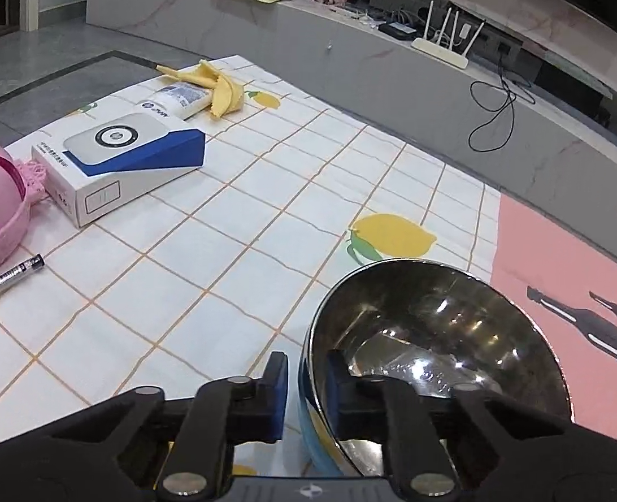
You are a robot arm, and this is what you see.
<question>Quick check: how far is the surface at 535,37 from the tube near 181,101 in centimetres?</question>
<answer>142.1 centimeters</answer>
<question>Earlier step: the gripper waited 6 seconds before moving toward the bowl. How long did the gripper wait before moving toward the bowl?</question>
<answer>6 seconds</answer>
<question>Compute the depth of the tube near 181,101 in camera coordinates. Give it in centimetres.</question>
<answer>36.1 centimeters</answer>
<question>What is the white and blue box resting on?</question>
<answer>The table with the checked cover</answer>
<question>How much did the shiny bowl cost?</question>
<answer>Can't tell from the photo</answer>
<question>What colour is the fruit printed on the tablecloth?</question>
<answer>Yellow</answer>
